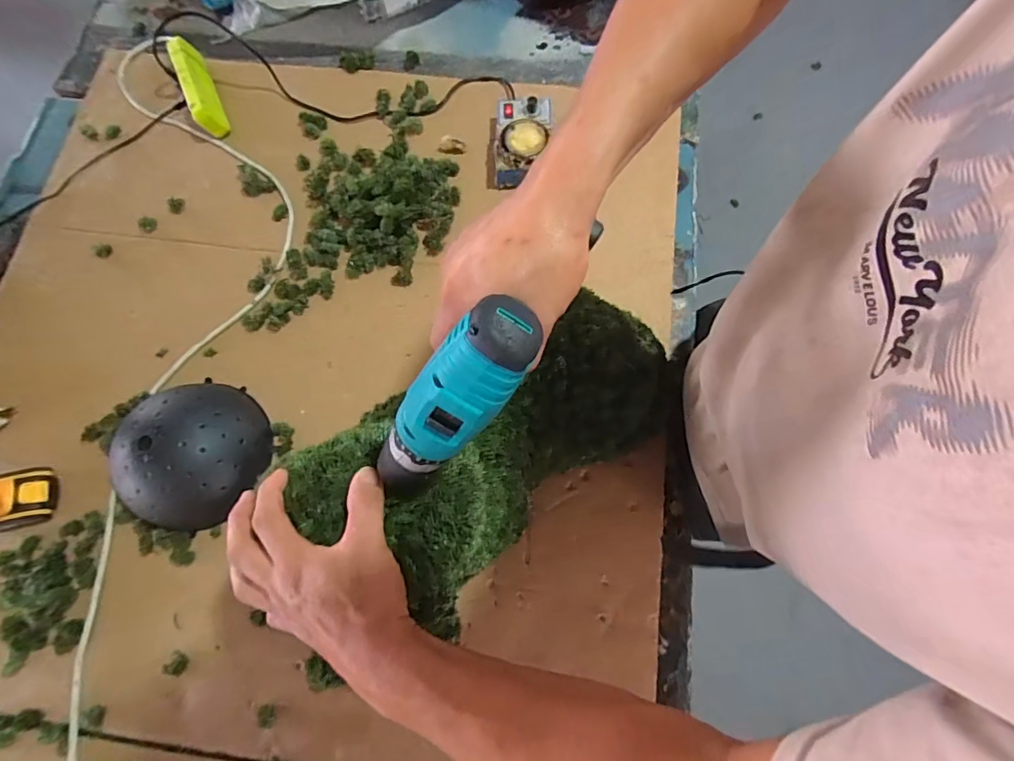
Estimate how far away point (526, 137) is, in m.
0.77
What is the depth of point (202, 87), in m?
0.84
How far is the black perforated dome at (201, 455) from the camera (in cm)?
65.4
